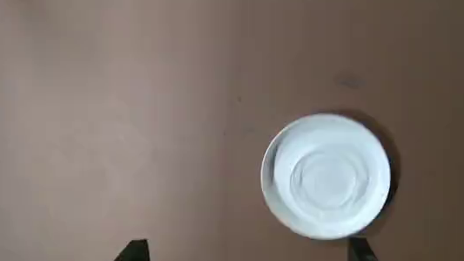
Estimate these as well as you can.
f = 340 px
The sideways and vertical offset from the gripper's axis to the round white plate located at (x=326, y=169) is 9.0 centimeters right and 5.5 centimeters down.
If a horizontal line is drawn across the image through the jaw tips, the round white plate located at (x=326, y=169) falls above it.
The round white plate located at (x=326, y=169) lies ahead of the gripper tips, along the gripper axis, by 34.1 centimeters.
